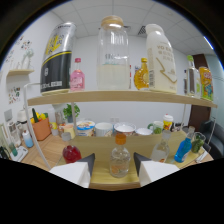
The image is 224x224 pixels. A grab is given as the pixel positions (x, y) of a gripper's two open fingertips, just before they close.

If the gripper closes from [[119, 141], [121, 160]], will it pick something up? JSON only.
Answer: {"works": true}

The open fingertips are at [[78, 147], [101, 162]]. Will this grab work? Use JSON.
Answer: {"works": false, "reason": "misses"}

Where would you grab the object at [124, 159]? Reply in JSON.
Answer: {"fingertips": [[102, 149], [137, 152]]}

